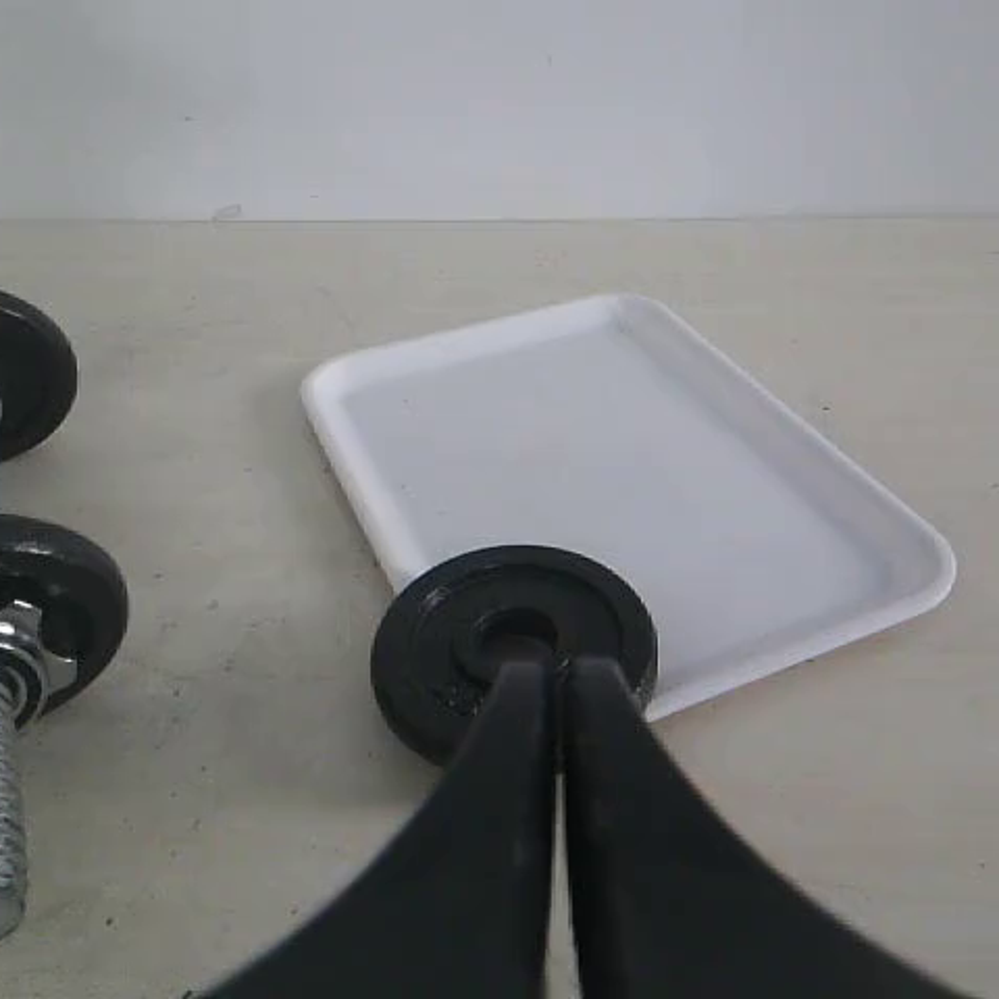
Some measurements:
Straight-line range from the fingertips to the tray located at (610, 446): 35 centimetres.
Measured against the claw, the plate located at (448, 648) lies left.
Along the tool axis, the plate sits beyond the tool tip by 19 centimetres.
